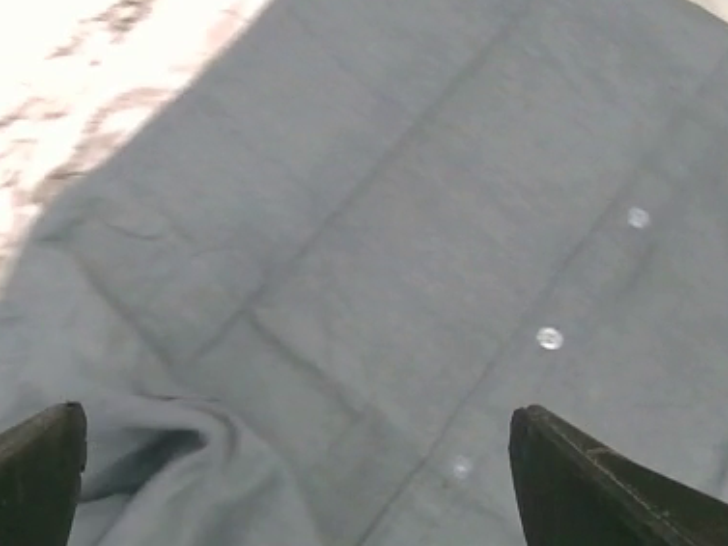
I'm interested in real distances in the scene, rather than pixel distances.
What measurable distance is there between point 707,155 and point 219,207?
28.6cm

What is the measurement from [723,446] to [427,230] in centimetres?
20.3

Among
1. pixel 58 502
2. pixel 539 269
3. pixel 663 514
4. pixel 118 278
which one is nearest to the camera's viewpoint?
pixel 663 514

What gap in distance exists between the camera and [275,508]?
297mm

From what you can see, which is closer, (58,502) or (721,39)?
(58,502)

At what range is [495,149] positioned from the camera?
0.42 meters

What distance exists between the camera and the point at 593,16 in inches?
18.01

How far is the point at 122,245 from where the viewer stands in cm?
35.3

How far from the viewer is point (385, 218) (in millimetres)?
390

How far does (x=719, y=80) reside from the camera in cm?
46.7

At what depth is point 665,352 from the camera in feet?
1.37

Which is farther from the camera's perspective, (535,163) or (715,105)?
(715,105)

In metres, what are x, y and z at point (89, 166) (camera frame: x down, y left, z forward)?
(-0.050, 0.131, 0.358)

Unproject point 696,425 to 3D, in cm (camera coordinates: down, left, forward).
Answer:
(8.3, -18.1, 41.4)

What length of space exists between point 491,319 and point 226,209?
14.5 centimetres

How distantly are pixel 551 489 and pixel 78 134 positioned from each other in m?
0.31

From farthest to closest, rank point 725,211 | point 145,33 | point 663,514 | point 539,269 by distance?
point 725,211
point 539,269
point 145,33
point 663,514

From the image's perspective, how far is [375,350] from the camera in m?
0.37

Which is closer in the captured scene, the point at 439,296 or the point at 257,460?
the point at 257,460

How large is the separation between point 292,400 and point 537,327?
13.7 centimetres

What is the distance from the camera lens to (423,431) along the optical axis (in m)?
0.37

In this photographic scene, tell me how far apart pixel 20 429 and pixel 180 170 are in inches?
10.25

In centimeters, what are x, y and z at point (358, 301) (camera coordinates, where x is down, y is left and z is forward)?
(1.5, 0.3, 37.5)
